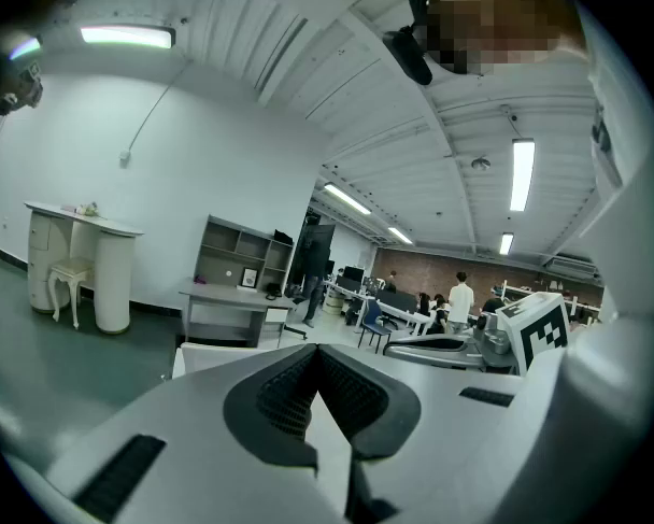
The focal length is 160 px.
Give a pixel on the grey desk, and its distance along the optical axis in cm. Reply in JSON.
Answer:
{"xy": [229, 298], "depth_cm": 113.5}

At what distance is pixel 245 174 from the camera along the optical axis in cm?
138.4

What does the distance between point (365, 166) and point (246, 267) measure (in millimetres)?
2380

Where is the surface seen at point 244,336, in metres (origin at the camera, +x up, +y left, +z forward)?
(-0.734, 0.805, 1.408)

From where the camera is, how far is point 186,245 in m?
1.17

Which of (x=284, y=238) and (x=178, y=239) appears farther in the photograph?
(x=284, y=238)

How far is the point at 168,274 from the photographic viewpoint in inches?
42.85

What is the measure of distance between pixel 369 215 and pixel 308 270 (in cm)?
292.9

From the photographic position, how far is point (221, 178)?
1250 millimetres

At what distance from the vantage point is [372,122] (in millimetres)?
1550

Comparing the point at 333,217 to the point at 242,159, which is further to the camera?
the point at 333,217

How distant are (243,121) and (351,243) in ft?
13.58

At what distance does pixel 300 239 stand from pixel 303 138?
134.0cm

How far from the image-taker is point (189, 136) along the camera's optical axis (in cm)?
97.5

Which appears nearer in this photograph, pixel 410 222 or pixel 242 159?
pixel 242 159

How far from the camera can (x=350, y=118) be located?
62.42 inches

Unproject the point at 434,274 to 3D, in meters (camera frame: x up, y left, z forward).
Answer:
(-0.421, -3.558, 4.886)

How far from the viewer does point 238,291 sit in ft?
4.51
